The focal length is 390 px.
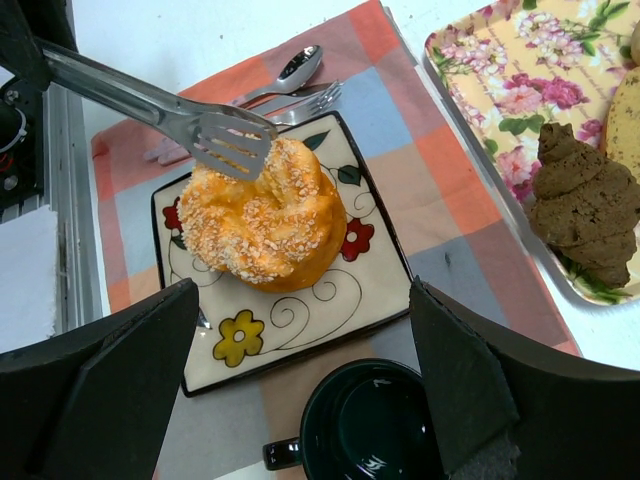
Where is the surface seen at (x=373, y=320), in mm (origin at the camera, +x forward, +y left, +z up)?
(304, -41, -58)

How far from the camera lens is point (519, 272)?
30.0 cm

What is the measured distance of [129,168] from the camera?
0.443 m

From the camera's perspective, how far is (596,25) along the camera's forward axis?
0.356 metres

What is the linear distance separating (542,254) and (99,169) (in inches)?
18.39

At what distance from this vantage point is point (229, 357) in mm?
326

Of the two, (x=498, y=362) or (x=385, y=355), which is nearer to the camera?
(x=498, y=362)

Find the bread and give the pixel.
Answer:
(266,215)

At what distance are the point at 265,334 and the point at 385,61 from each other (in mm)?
293

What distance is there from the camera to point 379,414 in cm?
29.0

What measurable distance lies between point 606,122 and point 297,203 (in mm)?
251

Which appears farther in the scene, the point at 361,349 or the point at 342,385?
the point at 361,349

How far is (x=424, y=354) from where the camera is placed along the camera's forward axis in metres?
0.130

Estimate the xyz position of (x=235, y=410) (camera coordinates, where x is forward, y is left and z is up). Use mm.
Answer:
(322, 70, -136)

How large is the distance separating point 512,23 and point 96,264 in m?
0.493

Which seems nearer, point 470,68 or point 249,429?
point 249,429

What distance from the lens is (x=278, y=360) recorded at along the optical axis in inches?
12.25

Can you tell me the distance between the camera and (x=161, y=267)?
371 mm
